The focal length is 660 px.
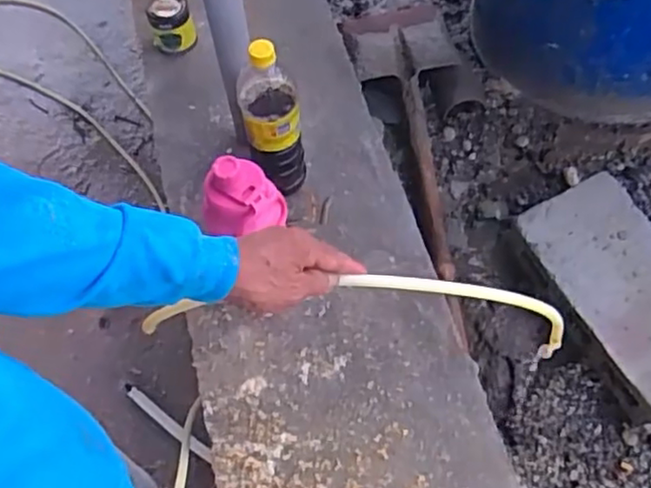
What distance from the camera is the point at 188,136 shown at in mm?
1031

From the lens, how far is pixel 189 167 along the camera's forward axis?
3.318ft

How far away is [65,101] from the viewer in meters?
1.716

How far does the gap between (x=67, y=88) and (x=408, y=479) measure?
4.642 ft

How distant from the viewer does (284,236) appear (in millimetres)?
530

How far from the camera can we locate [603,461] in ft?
3.505

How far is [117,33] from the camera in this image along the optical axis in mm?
1862

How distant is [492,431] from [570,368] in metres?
0.375

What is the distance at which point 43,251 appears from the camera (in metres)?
0.406

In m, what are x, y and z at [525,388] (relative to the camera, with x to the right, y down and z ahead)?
(0.347, 0.250, 1.146)

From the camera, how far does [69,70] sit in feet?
5.753

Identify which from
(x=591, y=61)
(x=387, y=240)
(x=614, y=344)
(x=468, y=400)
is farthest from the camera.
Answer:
(x=591, y=61)

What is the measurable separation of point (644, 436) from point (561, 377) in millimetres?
150

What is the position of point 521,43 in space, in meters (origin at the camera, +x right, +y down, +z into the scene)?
(0.380, -0.387, 1.278)

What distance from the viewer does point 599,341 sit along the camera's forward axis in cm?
106.6

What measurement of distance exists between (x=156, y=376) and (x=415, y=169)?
26.50 inches

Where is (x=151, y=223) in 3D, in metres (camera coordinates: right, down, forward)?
(-0.123, -0.014, 0.462)

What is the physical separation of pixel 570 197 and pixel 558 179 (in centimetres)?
16.3

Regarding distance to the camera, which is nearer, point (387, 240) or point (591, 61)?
point (387, 240)

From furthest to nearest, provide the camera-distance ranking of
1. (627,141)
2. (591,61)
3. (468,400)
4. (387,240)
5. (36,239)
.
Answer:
(627,141)
(591,61)
(387,240)
(468,400)
(36,239)

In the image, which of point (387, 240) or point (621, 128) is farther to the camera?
point (621, 128)

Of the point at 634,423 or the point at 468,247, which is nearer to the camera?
the point at 634,423

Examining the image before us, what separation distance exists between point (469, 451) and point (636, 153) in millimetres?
799
